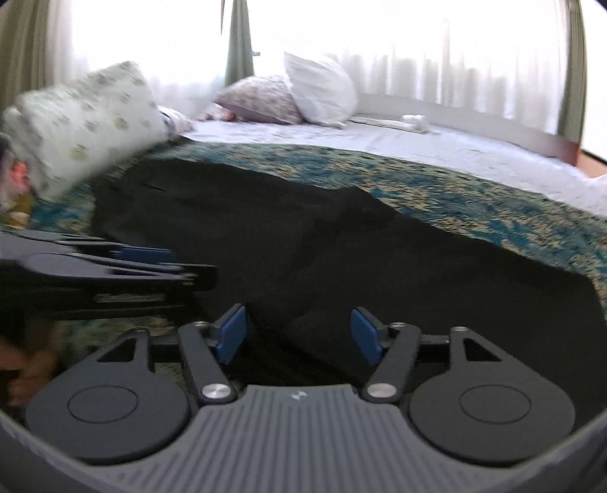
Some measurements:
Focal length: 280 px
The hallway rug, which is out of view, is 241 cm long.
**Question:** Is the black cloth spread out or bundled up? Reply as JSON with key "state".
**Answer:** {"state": "spread out"}

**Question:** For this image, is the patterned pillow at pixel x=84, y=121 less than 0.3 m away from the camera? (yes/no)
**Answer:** No

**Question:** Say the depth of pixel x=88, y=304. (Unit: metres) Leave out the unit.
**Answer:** 0.103

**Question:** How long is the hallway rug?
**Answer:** 241 cm

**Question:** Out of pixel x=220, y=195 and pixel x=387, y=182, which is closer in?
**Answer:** pixel x=220, y=195

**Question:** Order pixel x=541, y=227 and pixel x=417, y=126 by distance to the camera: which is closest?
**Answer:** pixel x=541, y=227

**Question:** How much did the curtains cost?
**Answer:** Can't tell from the photo.

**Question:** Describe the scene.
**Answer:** A black cloth lies spread over a blue-green and gold patterned cover, with pillows and a white sheet behind it. Bright windows with sheer white curtains and greenish drapes fill the background. Black gripper parts with blue tips are in the foreground.

